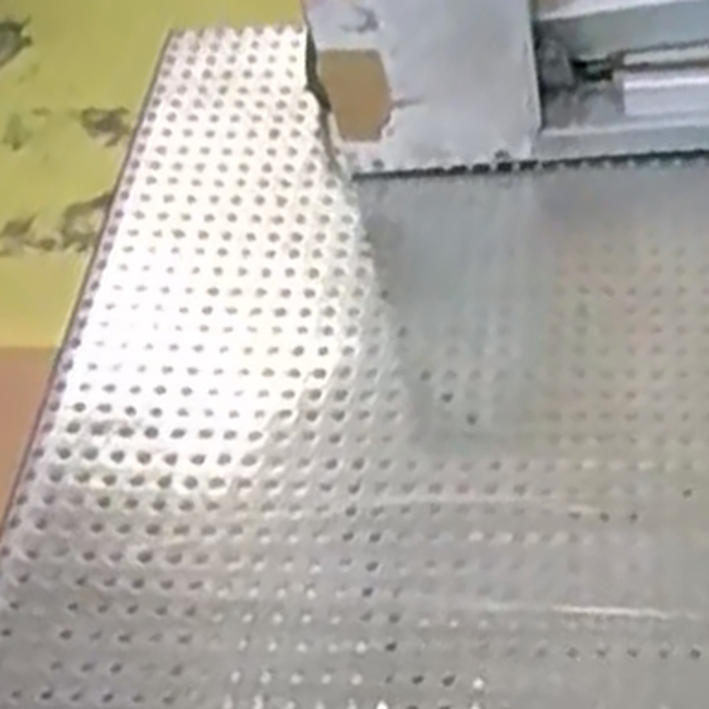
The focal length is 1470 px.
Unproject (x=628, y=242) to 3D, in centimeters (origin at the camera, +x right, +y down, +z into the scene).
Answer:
(14.2, -5.8, 75.6)

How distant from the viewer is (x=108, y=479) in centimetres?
69.7

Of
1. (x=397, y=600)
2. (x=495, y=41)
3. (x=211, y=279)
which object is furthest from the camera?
(x=211, y=279)

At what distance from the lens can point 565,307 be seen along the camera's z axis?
73.7 centimetres

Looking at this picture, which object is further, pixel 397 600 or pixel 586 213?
pixel 586 213

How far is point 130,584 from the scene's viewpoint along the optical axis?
0.657 meters

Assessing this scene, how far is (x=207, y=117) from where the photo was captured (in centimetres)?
84.8

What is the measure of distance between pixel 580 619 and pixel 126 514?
212 mm

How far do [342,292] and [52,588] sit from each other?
0.711 feet

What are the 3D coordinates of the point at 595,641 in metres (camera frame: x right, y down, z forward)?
(0.101, 0.121, 0.614)

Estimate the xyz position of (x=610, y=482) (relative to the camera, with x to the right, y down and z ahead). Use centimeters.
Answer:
(11.7, 5.9, 66.6)

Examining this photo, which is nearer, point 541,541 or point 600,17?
point 541,541

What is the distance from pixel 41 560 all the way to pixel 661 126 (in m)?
0.388

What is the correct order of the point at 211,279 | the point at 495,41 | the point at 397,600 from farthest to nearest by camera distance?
the point at 211,279, the point at 495,41, the point at 397,600

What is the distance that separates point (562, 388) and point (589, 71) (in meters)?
0.190

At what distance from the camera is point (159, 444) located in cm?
71.0

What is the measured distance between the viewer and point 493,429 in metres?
0.692

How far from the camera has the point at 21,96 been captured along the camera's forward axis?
6.909 feet

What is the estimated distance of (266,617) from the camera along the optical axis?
63.9cm

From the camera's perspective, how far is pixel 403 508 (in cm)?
66.6

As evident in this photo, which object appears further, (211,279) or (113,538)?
(211,279)

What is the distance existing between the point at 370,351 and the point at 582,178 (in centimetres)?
15.6

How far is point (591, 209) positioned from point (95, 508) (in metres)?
0.298
